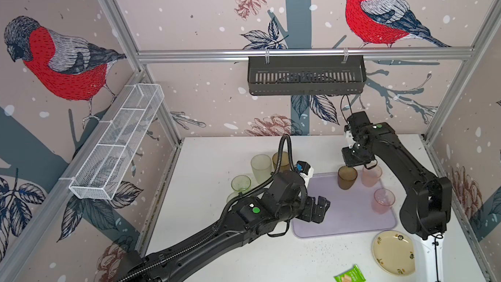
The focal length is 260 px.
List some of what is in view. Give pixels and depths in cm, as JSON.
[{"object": "pink smooth glass", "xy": [380, 204], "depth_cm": 92.2}, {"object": "pale green tall glass", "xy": [264, 168], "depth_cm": 98.0}, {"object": "cream patterned plate", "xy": [393, 251], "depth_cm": 87.3}, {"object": "lilac plastic tray", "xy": [352, 212], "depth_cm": 99.6}]
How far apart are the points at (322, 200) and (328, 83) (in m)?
0.58
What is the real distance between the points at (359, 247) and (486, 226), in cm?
44.5
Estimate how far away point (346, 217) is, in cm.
97.6
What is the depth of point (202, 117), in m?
1.19
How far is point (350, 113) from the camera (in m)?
1.19
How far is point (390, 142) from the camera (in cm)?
68.1
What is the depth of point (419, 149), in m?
1.19
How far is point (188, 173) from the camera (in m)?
1.10
